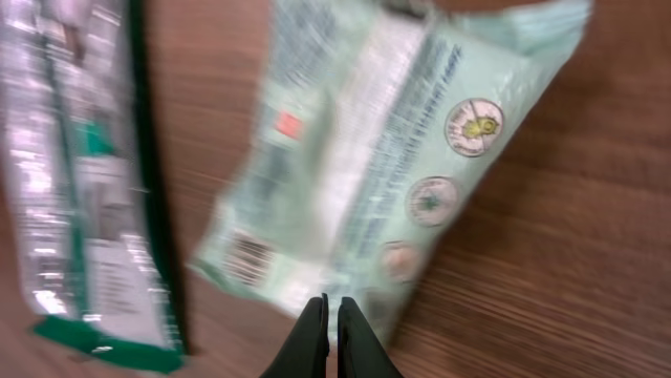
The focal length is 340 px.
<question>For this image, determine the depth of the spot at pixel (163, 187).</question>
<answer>17.7 centimetres</answer>
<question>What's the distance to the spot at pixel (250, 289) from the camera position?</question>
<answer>15.6 centimetres</answer>
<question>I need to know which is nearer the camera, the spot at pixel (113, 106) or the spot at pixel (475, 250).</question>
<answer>the spot at pixel (475, 250)</answer>
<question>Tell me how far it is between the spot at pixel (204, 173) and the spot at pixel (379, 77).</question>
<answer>9.5 centimetres</answer>
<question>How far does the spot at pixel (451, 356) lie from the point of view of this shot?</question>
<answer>12.0 centimetres</answer>
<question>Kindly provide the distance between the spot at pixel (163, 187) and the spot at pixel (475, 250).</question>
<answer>15.2 centimetres</answer>
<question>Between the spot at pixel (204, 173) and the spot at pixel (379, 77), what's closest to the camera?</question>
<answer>the spot at pixel (379, 77)</answer>
